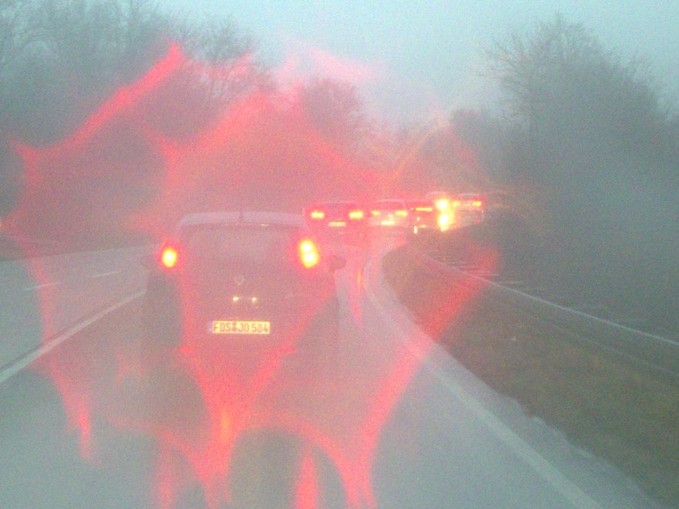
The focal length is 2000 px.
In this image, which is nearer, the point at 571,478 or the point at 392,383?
the point at 571,478

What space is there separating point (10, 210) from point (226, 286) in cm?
3794

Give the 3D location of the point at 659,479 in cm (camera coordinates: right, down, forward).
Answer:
(176, 124, 1117)

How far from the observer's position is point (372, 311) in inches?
604

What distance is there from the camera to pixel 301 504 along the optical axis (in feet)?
50.4

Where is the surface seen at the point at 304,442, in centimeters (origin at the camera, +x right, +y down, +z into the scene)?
(-27, 144, 1544)

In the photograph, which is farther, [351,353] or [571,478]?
[351,353]

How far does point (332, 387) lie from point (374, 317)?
63 cm

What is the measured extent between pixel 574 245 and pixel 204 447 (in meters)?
23.0

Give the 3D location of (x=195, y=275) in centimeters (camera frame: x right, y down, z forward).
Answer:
(-112, 16, 1551)

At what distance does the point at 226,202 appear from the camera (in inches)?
611

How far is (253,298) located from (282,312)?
25 centimetres

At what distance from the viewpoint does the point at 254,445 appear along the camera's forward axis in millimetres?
15450

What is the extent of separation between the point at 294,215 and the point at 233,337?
1.09 meters

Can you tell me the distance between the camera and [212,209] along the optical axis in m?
15.6

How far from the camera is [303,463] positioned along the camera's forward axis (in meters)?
15.5

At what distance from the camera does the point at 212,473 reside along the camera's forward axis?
50.5 feet

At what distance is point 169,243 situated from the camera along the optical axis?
1552 cm

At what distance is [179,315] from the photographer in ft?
50.8

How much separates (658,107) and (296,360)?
21.2 m
